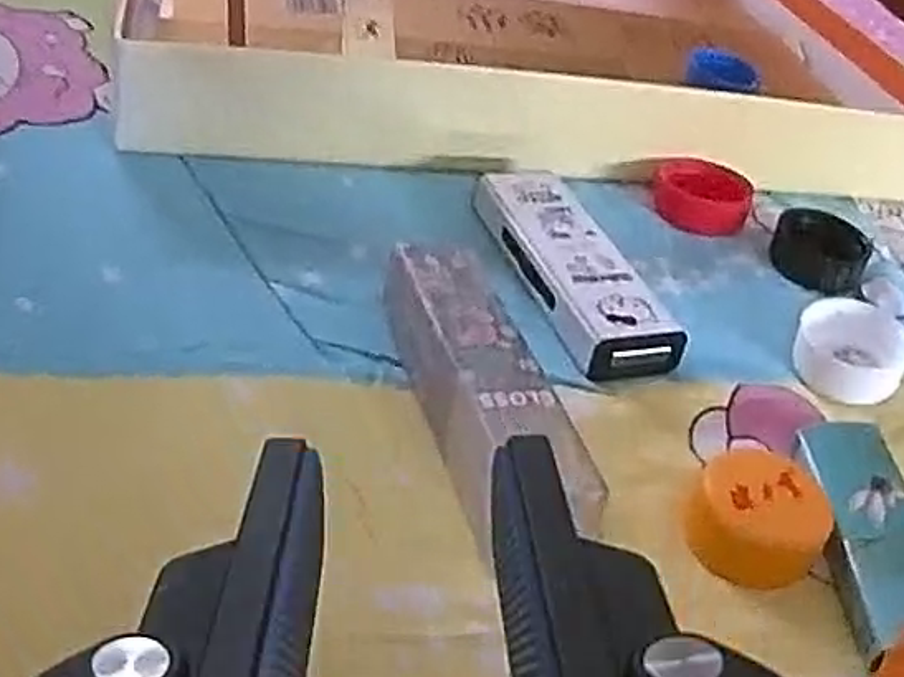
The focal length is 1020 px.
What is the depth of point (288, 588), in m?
0.091
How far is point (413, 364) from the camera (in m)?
0.213
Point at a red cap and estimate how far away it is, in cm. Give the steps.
Location: (694, 195)
Edges: (652, 185), (751, 210)
Size in the image = √((751 - 652)² + (210 - 185)²) = 102 px
Actual size ≈ 3.1 cm
Distance from the camera = focal length · actual size / size in the image = 1020 · 3.1 / 102 = 31.0 cm
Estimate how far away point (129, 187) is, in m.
0.262
